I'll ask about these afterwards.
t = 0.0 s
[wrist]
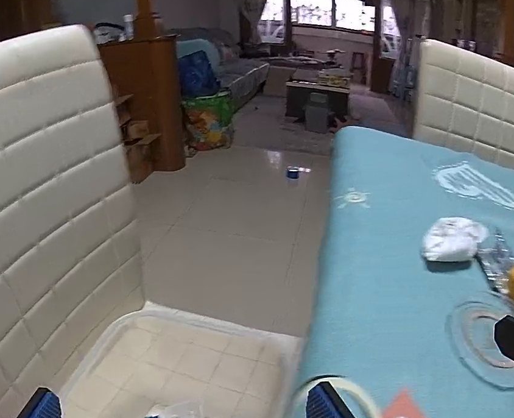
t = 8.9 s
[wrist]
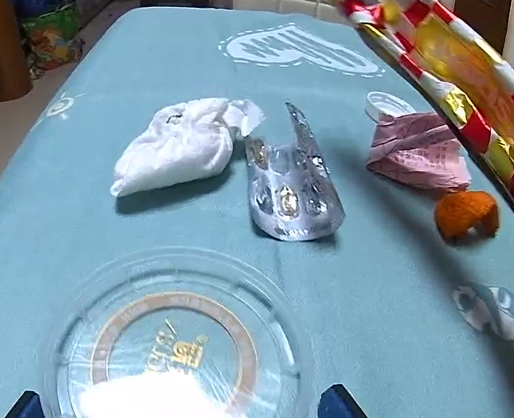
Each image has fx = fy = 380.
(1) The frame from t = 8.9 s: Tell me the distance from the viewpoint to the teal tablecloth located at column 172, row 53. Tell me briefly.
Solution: About 0.32 m from the camera.
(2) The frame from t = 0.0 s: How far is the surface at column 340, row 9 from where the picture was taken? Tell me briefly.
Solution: Estimated at 5.21 m.
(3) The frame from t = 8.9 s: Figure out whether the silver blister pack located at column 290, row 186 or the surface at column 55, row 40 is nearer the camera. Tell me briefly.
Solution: The silver blister pack located at column 290, row 186, I think.
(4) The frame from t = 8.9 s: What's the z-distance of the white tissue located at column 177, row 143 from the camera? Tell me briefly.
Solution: The camera is 0.17 m from the white tissue located at column 177, row 143.
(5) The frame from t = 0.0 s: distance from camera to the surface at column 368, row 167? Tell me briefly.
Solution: Roughly 0.49 m from the viewpoint.
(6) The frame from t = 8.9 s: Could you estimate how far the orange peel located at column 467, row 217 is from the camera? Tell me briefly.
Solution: Depth: 0.17 m.
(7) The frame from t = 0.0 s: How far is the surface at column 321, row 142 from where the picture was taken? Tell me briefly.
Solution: Looks like 2.97 m.
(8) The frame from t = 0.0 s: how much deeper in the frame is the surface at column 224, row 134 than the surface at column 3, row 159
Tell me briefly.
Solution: Approximately 2.35 m.
